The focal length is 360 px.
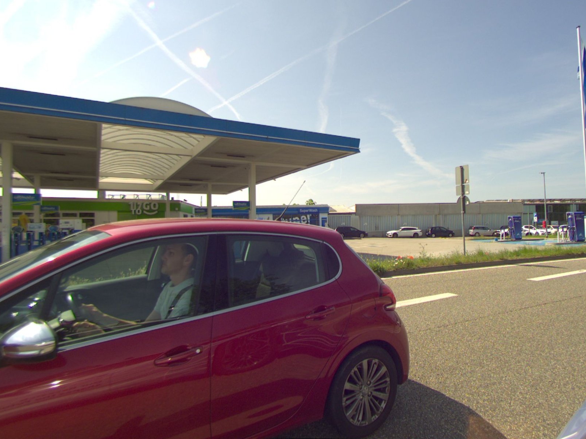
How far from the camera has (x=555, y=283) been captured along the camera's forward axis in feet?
25.5

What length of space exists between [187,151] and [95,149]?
396 centimetres

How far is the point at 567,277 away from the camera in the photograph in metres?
8.47

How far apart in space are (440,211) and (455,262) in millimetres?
43235

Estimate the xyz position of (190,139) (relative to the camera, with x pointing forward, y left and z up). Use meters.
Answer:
(17.98, 5.00, 3.77)

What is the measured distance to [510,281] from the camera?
807 centimetres

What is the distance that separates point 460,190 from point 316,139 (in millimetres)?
6882

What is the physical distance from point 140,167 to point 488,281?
82.7 feet

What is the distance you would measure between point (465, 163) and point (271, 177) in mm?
16084

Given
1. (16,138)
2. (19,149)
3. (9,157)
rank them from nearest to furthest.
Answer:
(16,138) → (19,149) → (9,157)

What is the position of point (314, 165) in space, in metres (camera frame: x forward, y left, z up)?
(21.34, -1.28, 3.08)

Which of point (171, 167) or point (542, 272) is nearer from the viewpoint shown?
point (542, 272)

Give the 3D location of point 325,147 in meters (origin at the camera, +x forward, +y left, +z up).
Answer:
(16.82, -1.51, 3.21)

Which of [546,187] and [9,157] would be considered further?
[546,187]

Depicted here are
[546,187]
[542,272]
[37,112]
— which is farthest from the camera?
[546,187]

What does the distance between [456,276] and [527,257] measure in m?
4.61

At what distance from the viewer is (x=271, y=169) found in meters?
22.8

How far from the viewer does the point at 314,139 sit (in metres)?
16.5

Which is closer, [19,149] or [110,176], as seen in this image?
[19,149]

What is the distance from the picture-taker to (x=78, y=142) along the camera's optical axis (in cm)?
1555

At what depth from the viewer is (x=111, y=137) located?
58.4 feet

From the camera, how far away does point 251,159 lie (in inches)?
777

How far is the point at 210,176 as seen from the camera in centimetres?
2530
